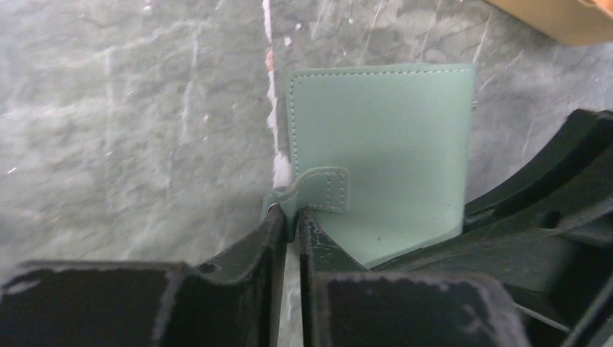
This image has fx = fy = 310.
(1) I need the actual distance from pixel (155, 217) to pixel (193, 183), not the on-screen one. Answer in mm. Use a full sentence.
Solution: The vector from pixel (155, 217) to pixel (193, 183) has a length of 22 mm.
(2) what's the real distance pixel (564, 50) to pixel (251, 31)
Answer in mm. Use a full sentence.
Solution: distance from pixel (564, 50) to pixel (251, 31) is roughly 230 mm
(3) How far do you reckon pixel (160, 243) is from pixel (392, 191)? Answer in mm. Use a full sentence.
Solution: The distance from pixel (160, 243) to pixel (392, 191) is 109 mm.
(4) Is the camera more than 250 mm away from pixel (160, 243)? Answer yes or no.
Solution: no
